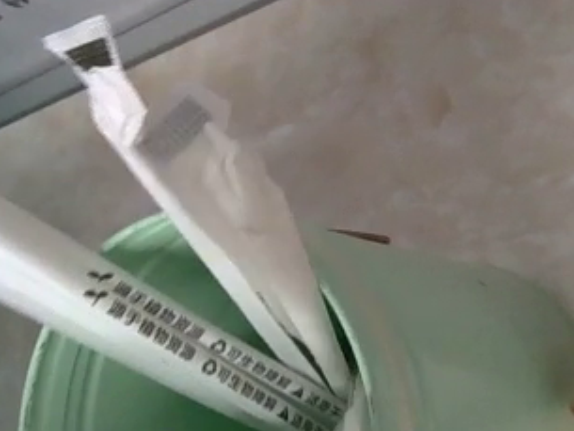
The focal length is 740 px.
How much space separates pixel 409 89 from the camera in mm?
322

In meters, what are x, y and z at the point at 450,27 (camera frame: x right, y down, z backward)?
(0.071, -0.082, -0.314)

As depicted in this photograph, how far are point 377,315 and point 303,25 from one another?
24.2 centimetres

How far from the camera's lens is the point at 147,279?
19.7 cm

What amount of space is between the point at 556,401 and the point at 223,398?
0.10 metres

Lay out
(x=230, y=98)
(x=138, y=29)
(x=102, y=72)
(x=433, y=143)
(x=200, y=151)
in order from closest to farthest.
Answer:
(x=200, y=151) → (x=102, y=72) → (x=433, y=143) → (x=230, y=98) → (x=138, y=29)

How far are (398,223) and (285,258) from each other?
189 mm

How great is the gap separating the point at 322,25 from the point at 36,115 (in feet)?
0.71

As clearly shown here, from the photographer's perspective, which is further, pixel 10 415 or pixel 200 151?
pixel 10 415

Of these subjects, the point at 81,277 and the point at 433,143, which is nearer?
the point at 81,277

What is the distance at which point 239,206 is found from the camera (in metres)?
0.11

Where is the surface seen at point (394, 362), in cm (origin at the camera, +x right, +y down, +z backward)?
(2.1, 2.9, -14.4)

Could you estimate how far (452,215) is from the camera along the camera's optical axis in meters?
0.30

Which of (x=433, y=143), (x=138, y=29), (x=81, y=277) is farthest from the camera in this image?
(x=138, y=29)

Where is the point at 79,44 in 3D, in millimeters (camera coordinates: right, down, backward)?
(-38, -32, -142)

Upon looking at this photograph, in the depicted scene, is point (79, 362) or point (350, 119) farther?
point (350, 119)

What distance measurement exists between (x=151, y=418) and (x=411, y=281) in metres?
0.09

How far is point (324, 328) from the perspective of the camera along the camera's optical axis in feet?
0.53

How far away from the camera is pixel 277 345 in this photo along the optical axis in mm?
202

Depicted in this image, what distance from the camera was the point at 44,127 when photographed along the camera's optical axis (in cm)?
47.7

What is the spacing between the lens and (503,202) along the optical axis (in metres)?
0.29

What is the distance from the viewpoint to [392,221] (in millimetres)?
318

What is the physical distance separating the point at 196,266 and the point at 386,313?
0.206 feet
